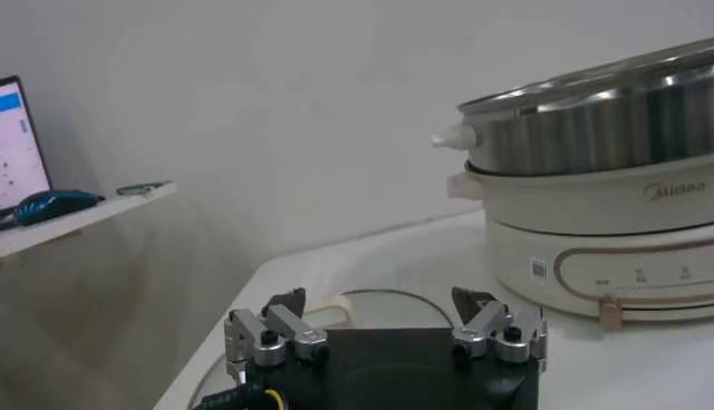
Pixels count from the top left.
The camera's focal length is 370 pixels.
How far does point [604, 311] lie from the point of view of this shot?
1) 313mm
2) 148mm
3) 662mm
1)
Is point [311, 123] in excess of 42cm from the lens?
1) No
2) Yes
2)
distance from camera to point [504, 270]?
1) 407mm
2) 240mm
1)
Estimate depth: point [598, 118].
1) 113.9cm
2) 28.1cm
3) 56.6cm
2)
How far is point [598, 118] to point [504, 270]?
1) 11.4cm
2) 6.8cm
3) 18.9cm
3)
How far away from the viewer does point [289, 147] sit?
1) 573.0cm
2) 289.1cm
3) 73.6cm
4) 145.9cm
3)
